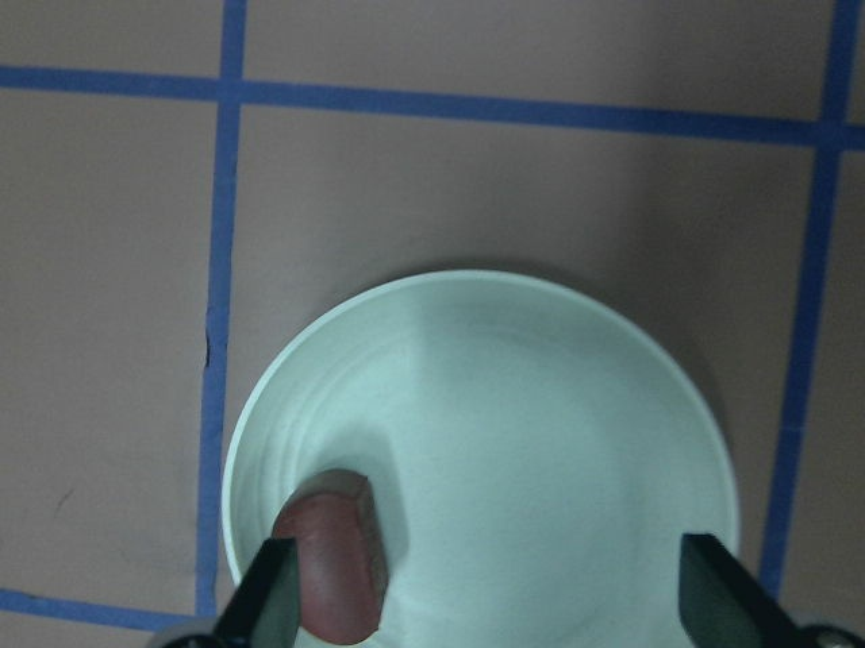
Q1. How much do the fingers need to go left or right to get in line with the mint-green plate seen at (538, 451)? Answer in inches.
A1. 1.2 in to the right

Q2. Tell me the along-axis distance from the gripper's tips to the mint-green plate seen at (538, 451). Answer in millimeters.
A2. about 100 mm

